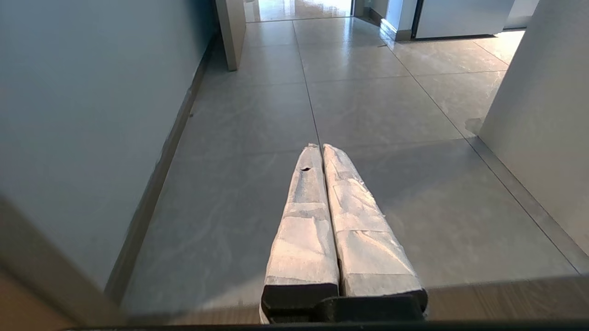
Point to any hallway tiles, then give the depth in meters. (368, 106), 1.48 m
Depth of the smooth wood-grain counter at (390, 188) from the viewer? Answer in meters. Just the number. not found
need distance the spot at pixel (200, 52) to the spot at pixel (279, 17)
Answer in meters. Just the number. 1.19
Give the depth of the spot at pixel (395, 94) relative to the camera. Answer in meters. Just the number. 1.56
